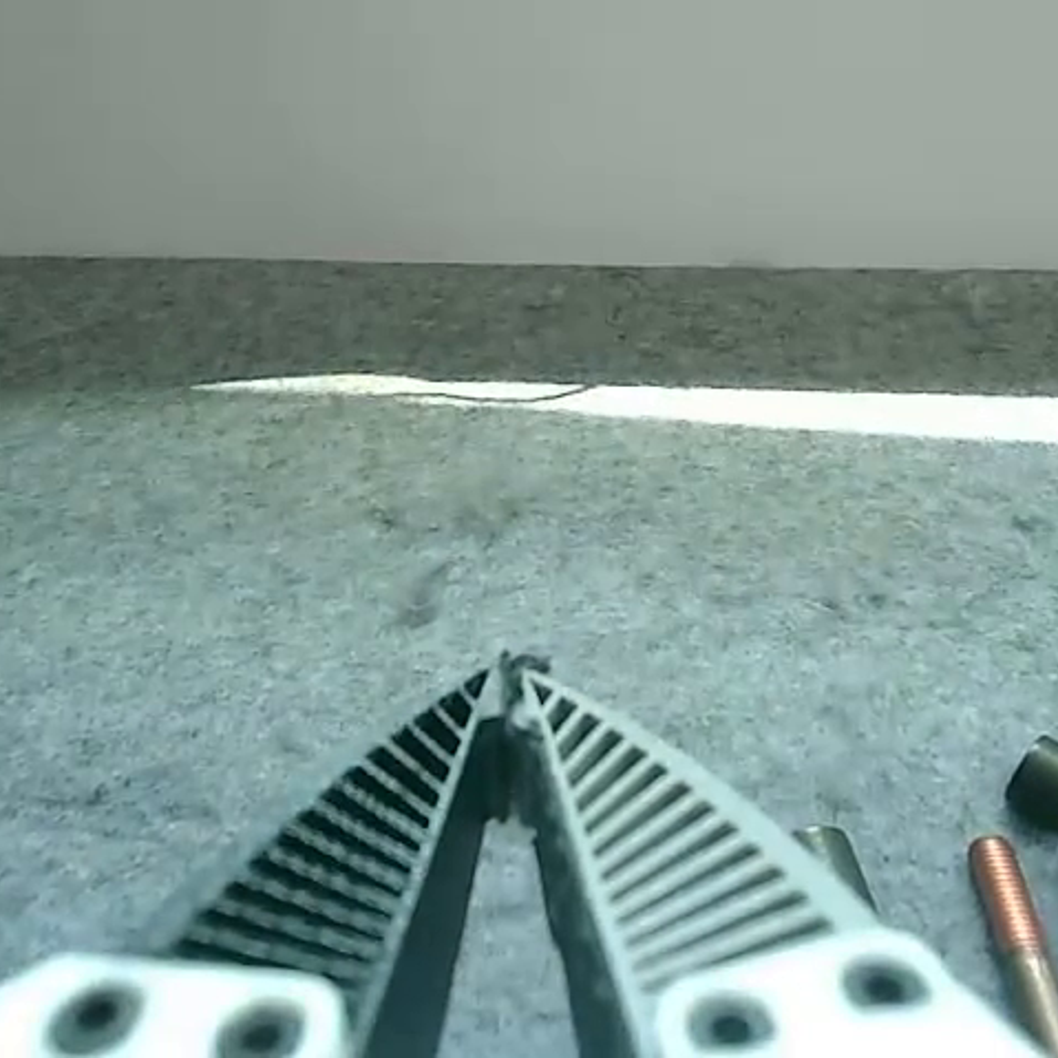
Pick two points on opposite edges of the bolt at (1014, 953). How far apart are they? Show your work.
True size ≈ 1.0 cm
Opposite edges: (995, 960), (1045, 943)
Apparent size = √((1045 − 995)² + (960 − 943)²) = 53 px
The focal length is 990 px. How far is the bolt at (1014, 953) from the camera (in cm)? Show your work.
Distance from the camera = focal length × true size / apparent size = 990 × 1.0 / 53 = 18.7 cm
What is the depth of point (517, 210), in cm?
44.7
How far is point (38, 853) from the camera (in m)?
0.233
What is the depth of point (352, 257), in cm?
46.7
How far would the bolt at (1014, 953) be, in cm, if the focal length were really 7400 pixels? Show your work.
Distance from the camera = focal length × true size / apparent size = 7400 × 1.0 / 53 = 139.6 cm
